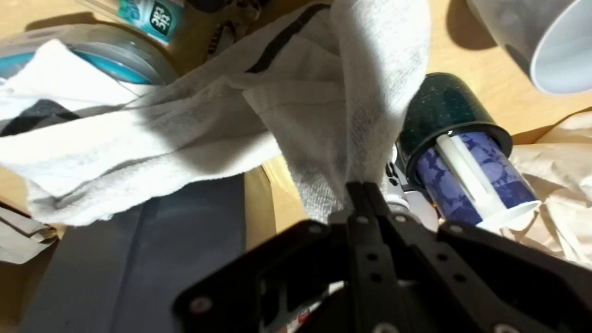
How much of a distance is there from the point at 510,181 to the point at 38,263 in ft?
4.679

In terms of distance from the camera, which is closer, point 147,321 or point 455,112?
point 147,321

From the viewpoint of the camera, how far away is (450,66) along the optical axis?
0.365 m

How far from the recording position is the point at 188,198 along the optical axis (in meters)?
0.332

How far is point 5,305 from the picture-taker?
3.437 feet

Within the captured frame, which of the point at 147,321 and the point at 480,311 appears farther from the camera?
the point at 147,321

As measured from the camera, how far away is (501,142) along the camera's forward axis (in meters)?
0.333

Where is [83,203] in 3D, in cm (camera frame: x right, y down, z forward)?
(-17.2, 2.9, 27.0)

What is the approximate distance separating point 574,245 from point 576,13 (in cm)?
29.0

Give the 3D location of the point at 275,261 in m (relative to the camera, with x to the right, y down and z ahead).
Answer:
(-0.007, 0.028, 0.102)

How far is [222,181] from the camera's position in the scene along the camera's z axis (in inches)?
13.26

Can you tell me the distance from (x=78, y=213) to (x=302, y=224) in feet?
0.765

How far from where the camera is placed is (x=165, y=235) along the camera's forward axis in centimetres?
31.0

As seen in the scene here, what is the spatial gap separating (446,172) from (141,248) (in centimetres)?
28.9

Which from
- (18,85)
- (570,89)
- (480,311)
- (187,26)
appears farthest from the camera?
(187,26)

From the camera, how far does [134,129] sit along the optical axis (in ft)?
0.847

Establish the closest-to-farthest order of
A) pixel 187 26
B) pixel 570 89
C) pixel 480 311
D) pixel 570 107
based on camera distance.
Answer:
pixel 480 311, pixel 570 89, pixel 187 26, pixel 570 107

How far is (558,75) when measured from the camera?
0.868 ft

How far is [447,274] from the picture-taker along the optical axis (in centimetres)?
9.1

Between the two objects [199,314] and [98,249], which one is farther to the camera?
[98,249]

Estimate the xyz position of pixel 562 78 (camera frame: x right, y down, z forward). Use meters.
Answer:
(0.204, -0.069, 0.264)

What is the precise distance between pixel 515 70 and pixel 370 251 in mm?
379

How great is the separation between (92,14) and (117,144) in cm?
12.2
